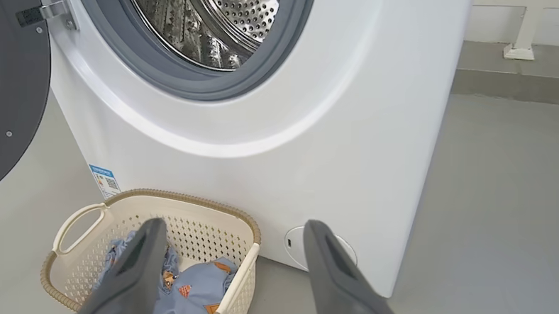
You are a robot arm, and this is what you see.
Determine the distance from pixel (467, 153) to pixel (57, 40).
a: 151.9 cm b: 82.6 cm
b: 82.6 cm
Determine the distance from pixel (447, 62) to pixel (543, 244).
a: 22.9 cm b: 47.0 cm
b: 47.0 cm
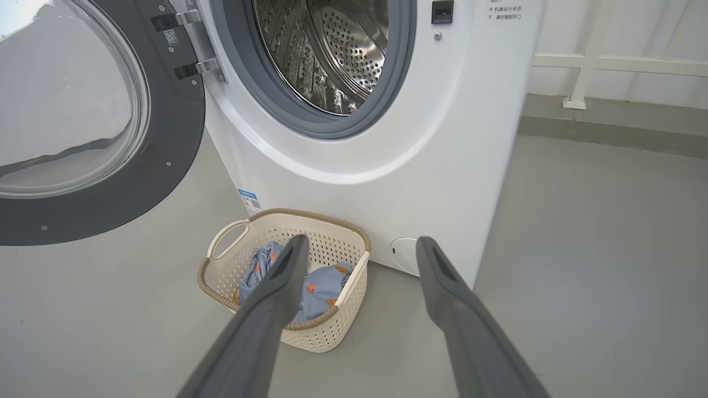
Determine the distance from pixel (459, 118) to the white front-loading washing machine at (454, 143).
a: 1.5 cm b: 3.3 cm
b: 3.3 cm
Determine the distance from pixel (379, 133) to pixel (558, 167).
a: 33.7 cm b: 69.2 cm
b: 69.2 cm
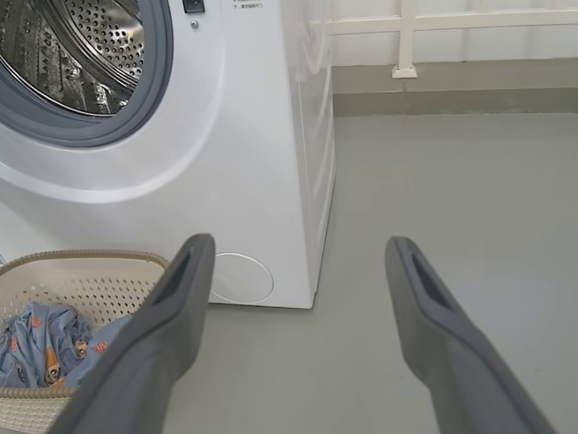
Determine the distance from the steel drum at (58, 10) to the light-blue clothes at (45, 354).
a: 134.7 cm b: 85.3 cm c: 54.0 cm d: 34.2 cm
c: 54.0 cm
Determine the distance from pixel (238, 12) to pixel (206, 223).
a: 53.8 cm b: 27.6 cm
b: 27.6 cm
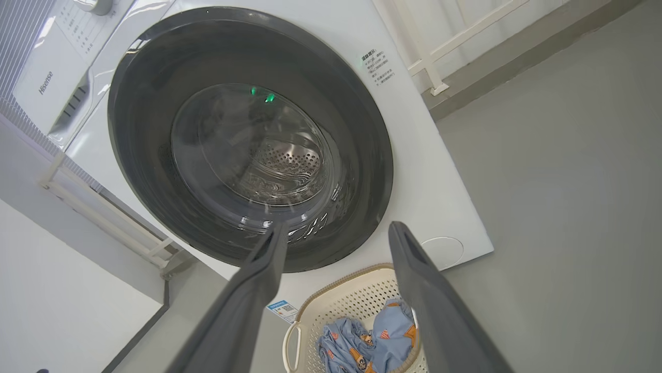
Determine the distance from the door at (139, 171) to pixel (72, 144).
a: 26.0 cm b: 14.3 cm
b: 14.3 cm
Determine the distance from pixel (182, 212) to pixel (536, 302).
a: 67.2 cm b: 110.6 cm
a: 67.2 cm
